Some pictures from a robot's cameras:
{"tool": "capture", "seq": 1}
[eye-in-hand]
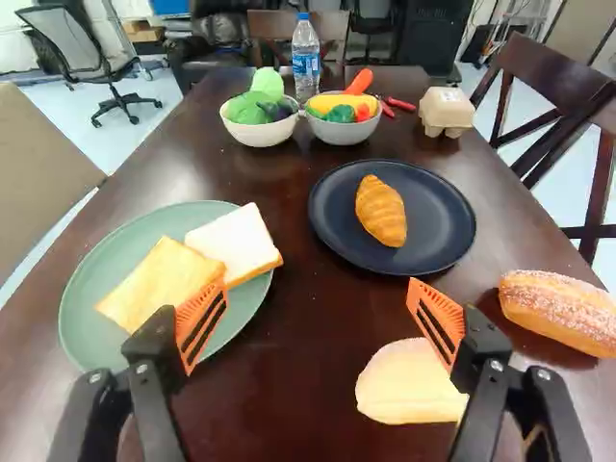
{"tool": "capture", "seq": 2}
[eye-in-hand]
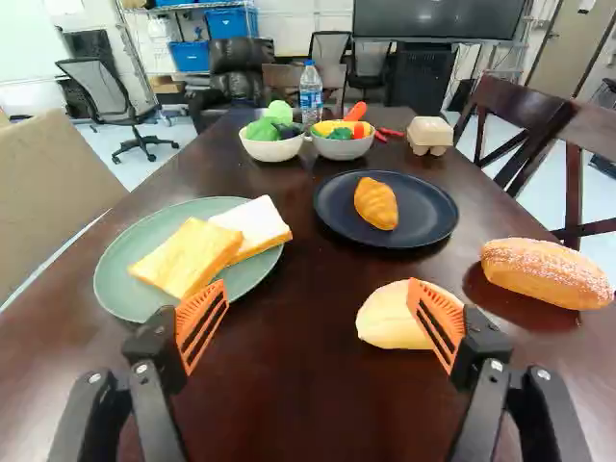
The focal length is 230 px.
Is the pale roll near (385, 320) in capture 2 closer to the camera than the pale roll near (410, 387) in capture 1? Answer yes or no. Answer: No.
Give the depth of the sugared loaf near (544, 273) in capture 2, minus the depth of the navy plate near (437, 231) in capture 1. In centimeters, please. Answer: -9.3 centimeters.
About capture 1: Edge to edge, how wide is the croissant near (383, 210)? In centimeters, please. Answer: Approximately 9.9 centimeters.
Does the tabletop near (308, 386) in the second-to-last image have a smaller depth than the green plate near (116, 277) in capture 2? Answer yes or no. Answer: Yes.
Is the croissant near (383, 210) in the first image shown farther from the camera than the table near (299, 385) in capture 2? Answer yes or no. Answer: Yes.
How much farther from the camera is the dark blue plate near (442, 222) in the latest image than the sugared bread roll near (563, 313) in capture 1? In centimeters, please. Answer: 16.6 centimeters.
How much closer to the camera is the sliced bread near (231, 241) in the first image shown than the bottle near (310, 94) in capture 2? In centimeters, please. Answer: 31.6 centimeters.
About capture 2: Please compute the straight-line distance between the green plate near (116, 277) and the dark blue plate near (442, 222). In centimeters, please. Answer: Approximately 49.3 centimeters.
